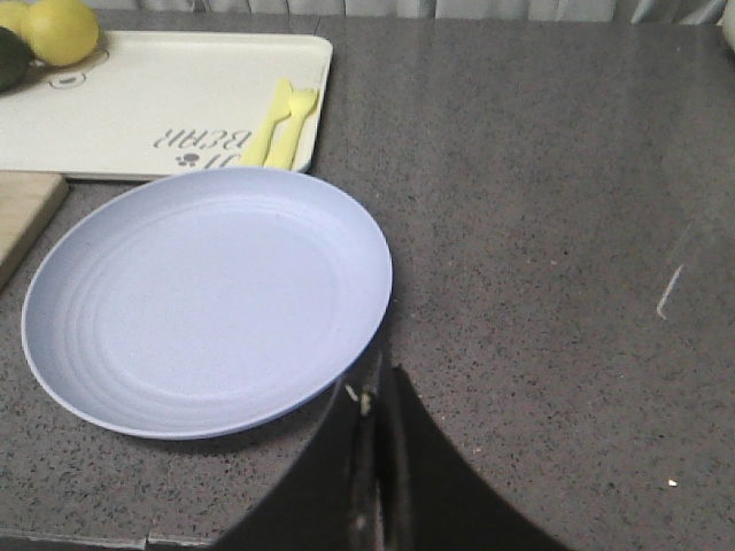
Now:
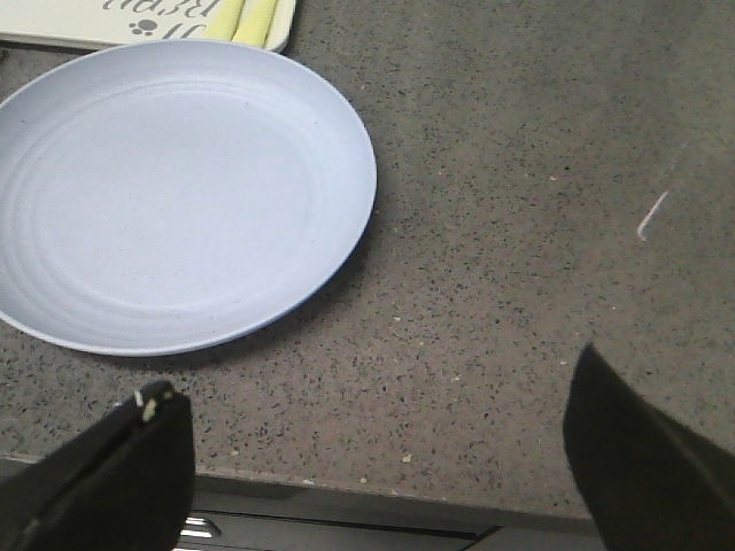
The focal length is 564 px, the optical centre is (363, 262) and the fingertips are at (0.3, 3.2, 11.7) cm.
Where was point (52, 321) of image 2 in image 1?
[110, 412]
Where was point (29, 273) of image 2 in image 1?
[91, 372]
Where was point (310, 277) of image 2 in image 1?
[337, 362]
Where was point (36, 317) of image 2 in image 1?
[97, 409]
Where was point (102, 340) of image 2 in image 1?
[155, 426]
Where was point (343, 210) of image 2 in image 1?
[364, 301]
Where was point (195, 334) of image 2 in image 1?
[237, 418]
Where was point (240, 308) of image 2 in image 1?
[276, 393]
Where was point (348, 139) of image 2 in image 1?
[366, 240]
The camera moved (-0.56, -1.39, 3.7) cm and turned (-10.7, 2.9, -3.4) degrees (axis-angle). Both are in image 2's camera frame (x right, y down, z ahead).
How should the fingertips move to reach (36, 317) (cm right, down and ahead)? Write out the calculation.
Same point in image 1: (97, 409)
Lens distortion: small
Without the rotation = (97, 409) rotated by (10.7, -2.9, 3.4) degrees = (64, 286)
Shift in y = 286 − 317 = -31 px
Pixels from centre = 286 − 262 = 24 px
Depth = (focal length × move down − pixels from centre × move ahead) / shift = (564 × (-1.39) − 24 × 3.7) / (-31) = (-783.96 − 88.8) / (-31) = -872.76 / (-31) = 28.2 cm
Right of the camera ≈ -16.2 cm
Down from the camera ≈ 2.7 cm
Offset = (right, down, depth) − fingertips = (-16.2, 2.7, 28.2) − (0.3, 3.2, 11.7) = (-16.5, -0.5, 16.5) cm
Between the fingers? no
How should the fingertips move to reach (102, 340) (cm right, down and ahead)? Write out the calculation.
Same point in image 1: (155, 426)
Lens distortion: small
Without the rotation = (155, 426) rotated by (10.7, -2.9, 3.4) degrees = (123, 306)
Shift in y = 306 − 340 = -34 px
Pixels from centre = 306 − 262 = 44 px
Depth = (focal length × move down − pixels from centre × move ahead) / shift = (564 × (-1.39) − 44 × 3.7) / (-34) = (-783.96 − 162.8) / (-34) = -946.76 / (-34) = 27.8 cm
Right of the camera = (x − centre x) × depth / focal length = (102 − 363) × 27.8 / 564 = -12.9 cm
Down from the camera = (y − centre y) × depth / focal length = (340 − 262) × 27.8 / 564 = 3.8 cm
Offset = (right, down, depth) − fingertips = (-12.9, 3.8, 27.8) − (0.3, 3.2, 11.7) = (-13.2, 0.6, 16.1) cm
Between the fingers? no
